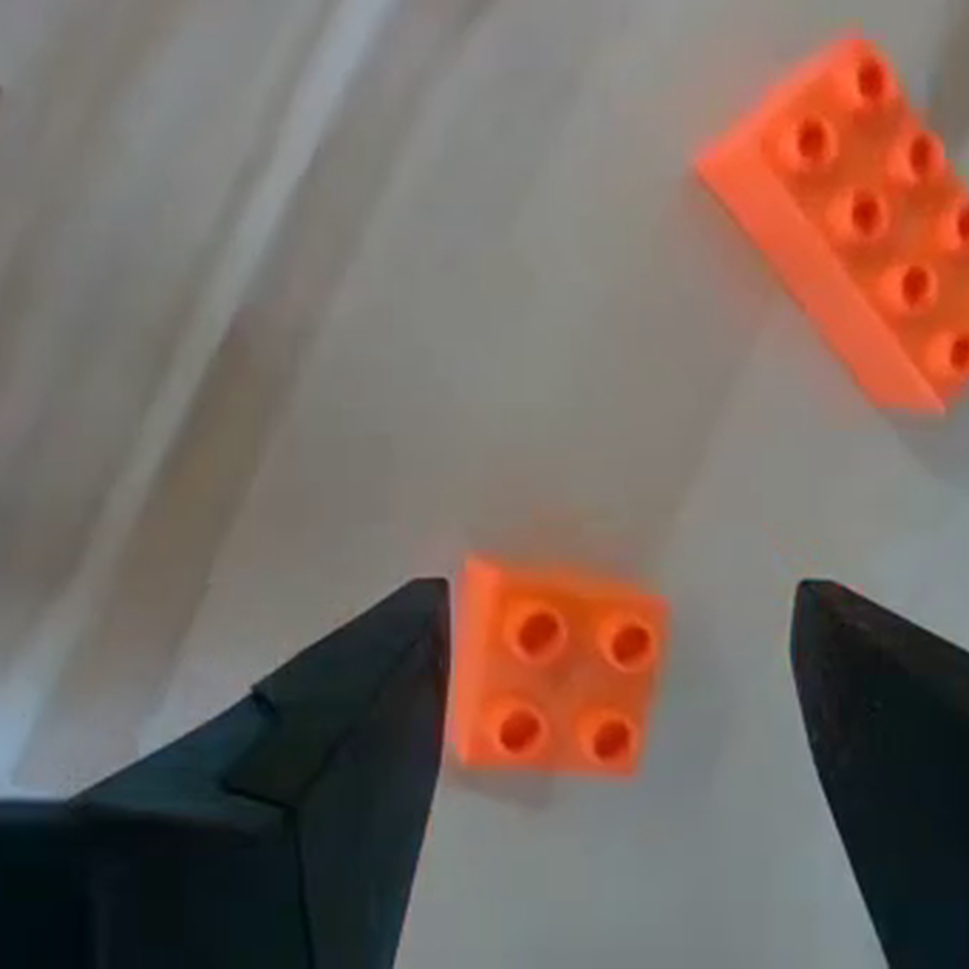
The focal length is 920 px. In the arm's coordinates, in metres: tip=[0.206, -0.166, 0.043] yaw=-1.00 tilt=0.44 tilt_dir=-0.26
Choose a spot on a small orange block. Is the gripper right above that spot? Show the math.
Small orange block: pixel (562, 630)
Where the gripper would land: (515, 562)
Offset right in the picture ≈ 0.007 m
Offset up in the picture ≈ -0.010 m
Picture right, in the arm's axes = (cos(yaw), sin(yaw)) = (cos(-1.00), sin(-1.00)) = (0.540, -0.841)
Picture up, in the arm's axes = (-sin(yaw), cos(yaw)) = (0.841, 0.540)
Move = offset right × picture right + offset up × picture up = 0.007 × (0.540, -0.841) + (-0.010) × (0.841, 0.540) = (-0.005, -0.011) m
Goal = tip + move = (0.206, -0.166) + (-0.005, -0.011) = (0.201, -0.177) m
Length of the move = √((-0.005)² + (-0.011)²) = 0.012 m
Lined up (within 0.02 m)? 0.012 < 0.02, so yes
